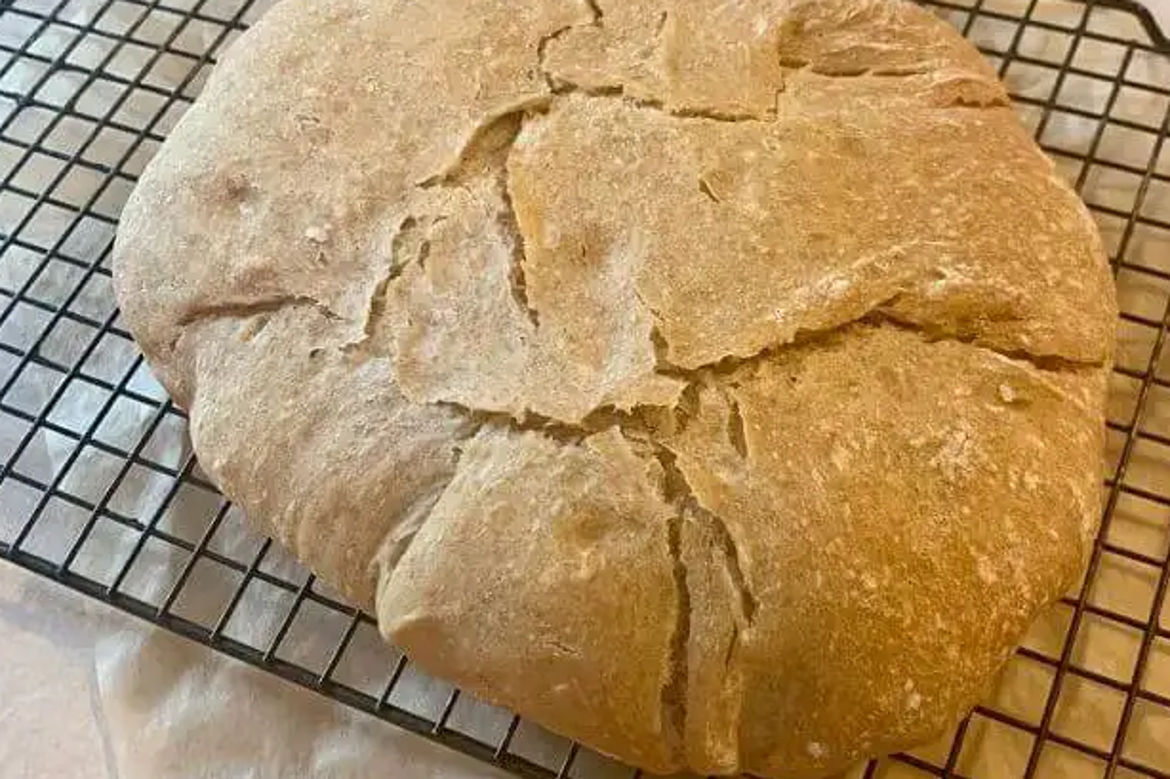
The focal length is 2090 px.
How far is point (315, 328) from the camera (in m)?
0.472
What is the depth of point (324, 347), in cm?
46.9
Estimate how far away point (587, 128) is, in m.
0.489
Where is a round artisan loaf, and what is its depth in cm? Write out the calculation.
Pixel: (641, 334)
Edge pixels: (176, 128), (1083, 539)
Apparent size = sqrt((1083 - 176)^2 + (539 - 128)^2) = 996 px
True size ≈ 22.2 cm
Depth = focal length * true size / apparent size = 2090 * 22.2 / 996 = 46.6 cm
